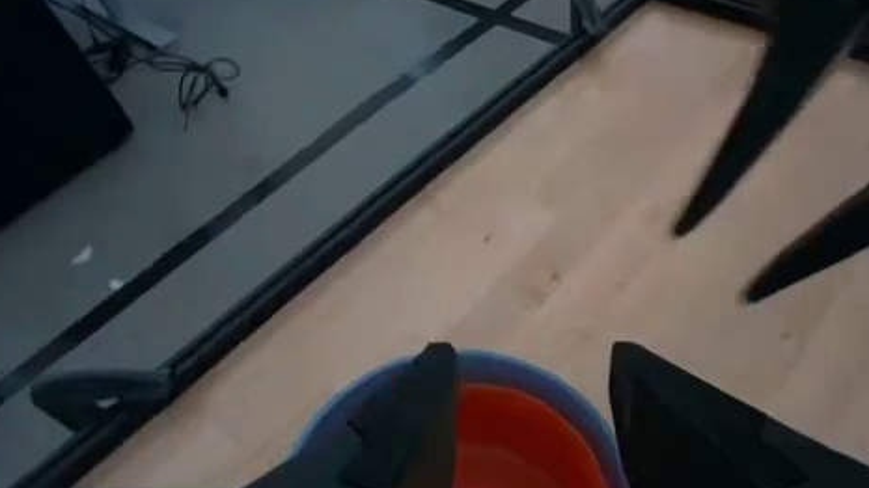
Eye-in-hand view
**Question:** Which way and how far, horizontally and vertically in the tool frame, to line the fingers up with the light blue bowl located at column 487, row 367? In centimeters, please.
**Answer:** 1.0cm to the left, 8.7cm down

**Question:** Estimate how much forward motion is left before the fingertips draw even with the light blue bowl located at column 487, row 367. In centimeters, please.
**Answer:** Approximately 15.7cm

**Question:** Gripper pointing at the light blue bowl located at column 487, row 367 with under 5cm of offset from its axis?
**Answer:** No

